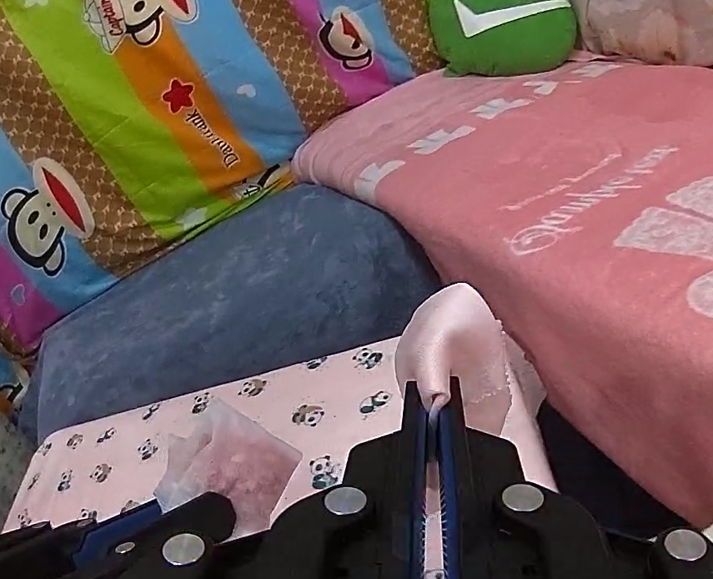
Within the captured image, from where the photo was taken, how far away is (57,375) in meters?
0.79

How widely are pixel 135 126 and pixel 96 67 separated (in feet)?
0.47

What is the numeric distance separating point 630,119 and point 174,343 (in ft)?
2.56

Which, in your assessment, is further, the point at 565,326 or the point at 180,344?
the point at 180,344

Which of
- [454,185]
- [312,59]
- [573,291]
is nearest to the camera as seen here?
[573,291]

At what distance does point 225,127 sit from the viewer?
100.3cm

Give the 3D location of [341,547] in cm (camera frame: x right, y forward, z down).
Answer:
(-0.3, 7.5, 4.1)

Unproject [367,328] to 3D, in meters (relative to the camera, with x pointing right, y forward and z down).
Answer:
(0.017, 0.842, 0.063)

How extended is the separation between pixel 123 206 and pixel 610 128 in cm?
89.9

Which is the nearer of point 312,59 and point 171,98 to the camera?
point 171,98

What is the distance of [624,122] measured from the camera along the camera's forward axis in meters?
0.69

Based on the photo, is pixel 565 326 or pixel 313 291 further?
pixel 313 291

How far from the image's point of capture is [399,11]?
1.09 metres

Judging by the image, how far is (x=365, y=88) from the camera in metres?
1.12

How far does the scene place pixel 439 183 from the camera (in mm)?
726

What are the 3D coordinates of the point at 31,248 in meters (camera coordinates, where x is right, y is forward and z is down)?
(-0.654, 0.882, -0.075)

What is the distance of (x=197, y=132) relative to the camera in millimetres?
973

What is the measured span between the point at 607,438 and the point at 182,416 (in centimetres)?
48.4

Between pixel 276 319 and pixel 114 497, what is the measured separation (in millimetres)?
367

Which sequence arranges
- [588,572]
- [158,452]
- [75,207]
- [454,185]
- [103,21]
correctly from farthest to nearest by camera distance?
[75,207] → [103,21] → [454,185] → [158,452] → [588,572]

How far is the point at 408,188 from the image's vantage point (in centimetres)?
76.8

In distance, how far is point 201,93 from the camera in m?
0.94

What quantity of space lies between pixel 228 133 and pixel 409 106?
388 millimetres
